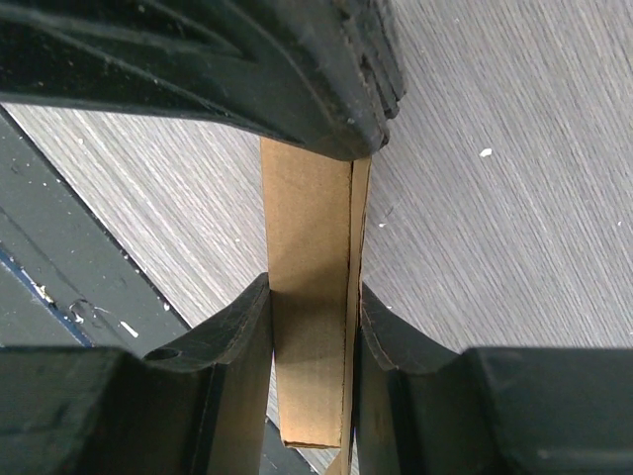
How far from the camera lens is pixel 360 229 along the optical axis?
0.111 meters

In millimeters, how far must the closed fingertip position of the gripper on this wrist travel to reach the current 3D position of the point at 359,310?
45

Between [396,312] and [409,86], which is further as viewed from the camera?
[396,312]

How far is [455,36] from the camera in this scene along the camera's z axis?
0.563 feet

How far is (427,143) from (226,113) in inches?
5.53

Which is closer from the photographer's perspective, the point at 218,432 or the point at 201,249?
the point at 218,432

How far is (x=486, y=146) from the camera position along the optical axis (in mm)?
188

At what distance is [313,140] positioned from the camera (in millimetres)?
74

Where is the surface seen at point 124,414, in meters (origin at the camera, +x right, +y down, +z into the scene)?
(-0.018, 0.016, 0.035)

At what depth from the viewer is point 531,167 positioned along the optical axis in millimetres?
190

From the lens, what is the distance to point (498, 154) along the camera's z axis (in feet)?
0.618

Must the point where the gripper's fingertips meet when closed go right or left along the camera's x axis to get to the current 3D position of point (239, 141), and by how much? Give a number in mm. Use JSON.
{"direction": "left", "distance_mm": 36}

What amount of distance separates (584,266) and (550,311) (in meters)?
0.030

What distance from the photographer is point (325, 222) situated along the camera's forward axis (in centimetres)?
11.2

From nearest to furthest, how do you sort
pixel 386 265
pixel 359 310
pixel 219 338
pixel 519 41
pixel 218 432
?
pixel 218 432 → pixel 219 338 → pixel 359 310 → pixel 519 41 → pixel 386 265

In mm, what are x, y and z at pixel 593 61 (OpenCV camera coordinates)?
(124, -79, 173)

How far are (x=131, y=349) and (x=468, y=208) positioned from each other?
21.3cm

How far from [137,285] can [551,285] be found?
9.14 inches

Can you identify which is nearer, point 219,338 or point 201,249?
point 219,338

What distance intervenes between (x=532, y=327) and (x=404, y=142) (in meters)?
0.131

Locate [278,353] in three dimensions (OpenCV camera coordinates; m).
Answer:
(-0.013, 0.039, 0.130)

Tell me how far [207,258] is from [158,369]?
178 mm

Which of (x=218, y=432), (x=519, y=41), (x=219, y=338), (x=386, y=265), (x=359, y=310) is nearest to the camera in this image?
(x=218, y=432)

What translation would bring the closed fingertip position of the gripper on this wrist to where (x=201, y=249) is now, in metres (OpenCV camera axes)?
(-0.061, -0.011, 0.064)

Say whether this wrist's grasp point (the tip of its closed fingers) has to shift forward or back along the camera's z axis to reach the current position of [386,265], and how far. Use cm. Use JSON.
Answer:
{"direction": "forward", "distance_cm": 6.2}

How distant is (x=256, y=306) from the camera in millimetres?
107

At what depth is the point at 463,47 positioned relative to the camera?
0.568ft
